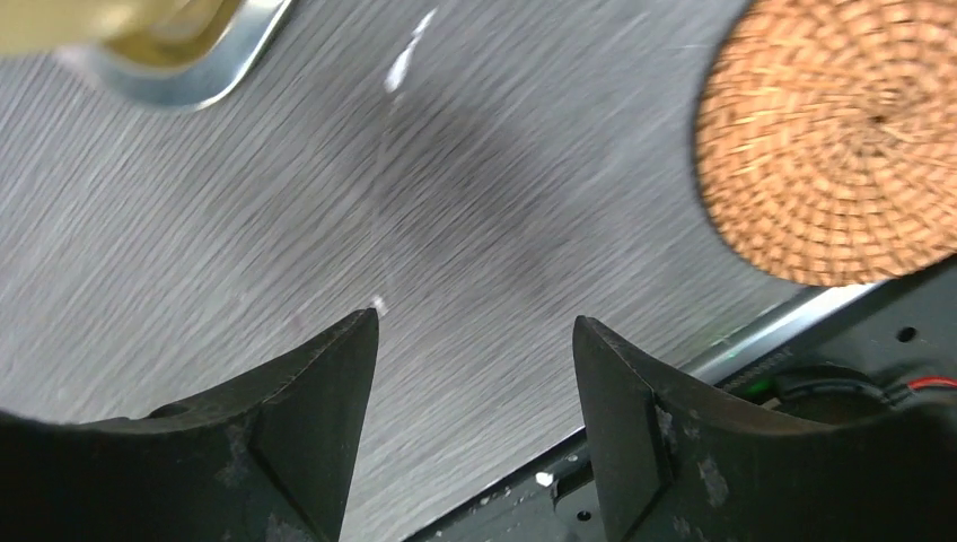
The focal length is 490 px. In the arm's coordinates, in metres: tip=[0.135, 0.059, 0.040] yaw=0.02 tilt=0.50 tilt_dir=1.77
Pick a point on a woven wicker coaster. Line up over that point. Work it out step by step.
Woven wicker coaster: at (830, 140)
Spot straight below the gripper: (482, 283)
Error right in the image: about 0.108 m
Error up in the image: about 0.054 m
Image right, in the arm's axes = (cos(yaw), sin(yaw)) = (cos(0.02), sin(0.02)) = (1.000, 0.020)
Image up, in the arm's axes = (-sin(yaw), cos(yaw)) = (-0.020, 1.000)
Move = error right * image right + error up * image up = 0.108 * (1.000, 0.020) + 0.054 * (-0.020, 1.000) = (0.107, 0.056) m
Target = tip + move = (0.135, 0.059) + (0.107, 0.056) = (0.242, 0.115) m
Length of the move = sqrt(0.107^2 + 0.056^2) = 0.121 m
Lined up before the move (within 0.02 m)? 0.121 >= 0.02, so no
